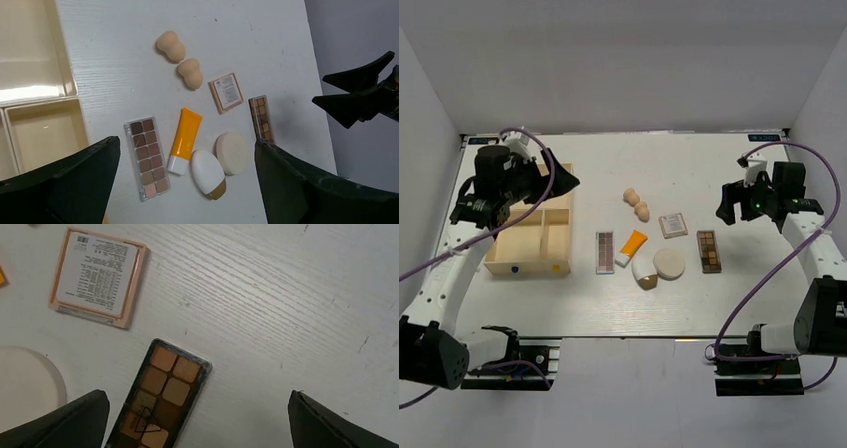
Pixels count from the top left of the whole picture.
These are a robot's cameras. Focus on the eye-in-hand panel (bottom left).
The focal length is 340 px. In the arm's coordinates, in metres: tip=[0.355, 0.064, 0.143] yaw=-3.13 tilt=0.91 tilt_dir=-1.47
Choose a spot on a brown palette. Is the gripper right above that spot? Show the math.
Brown palette: at (154, 418)
Spot straight below the gripper: (222, 385)
Gap right in the image ≈ -0.054 m
Gap up in the image ≈ -0.027 m
Image right, in the arm's axes = (cos(yaw), sin(yaw)) = (cos(-3.13), sin(-3.13)) = (-1.000, -0.012)
Image up, in the arm's axes = (-sin(yaw), cos(yaw)) = (0.012, -1.000)
Move = gap right · image right + gap up · image up = -0.054 · (-1.000, -0.012) + (-0.027) · (0.012, -1.000) = (0.054, 0.028) m
Goal = tip + move = (0.355, 0.064) + (0.054, 0.028) = (0.409, 0.092) m
Length of the move = √(0.054² + 0.028²) = 0.061 m
Lined up (within 0.02 m)? 0.061 ≥ 0.02, so no
